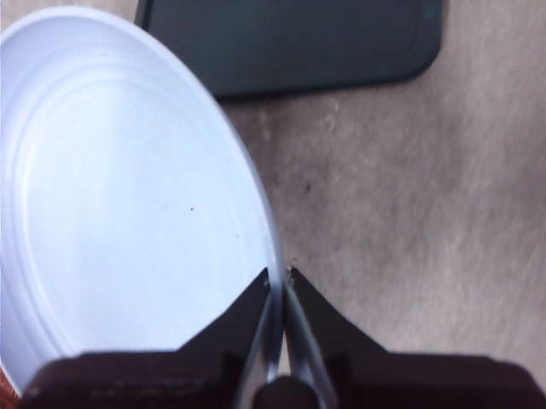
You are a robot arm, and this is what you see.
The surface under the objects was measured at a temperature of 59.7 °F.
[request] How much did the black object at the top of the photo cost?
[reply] The photo can't tell me what it cost.
[request] which one is more distant the plate @ x=129, y=205 or the tray @ x=290, y=43
[reply] The tray
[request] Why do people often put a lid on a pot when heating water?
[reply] A lid keeps heat in, so the water boils sooner.
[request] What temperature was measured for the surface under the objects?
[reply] 59.7 °F
[request] Compute the norm of the vector from the tray @ x=290, y=43 to pixel x=450, y=174. In centimeters, please.
[reply] Approx. 14.7 cm
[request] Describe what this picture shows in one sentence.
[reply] A dark gripper is at the rim of a large white plate above a brownish-grey surface, with a black, flat object with rounded corners at the top.
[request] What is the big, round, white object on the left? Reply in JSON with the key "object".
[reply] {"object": "plate"}
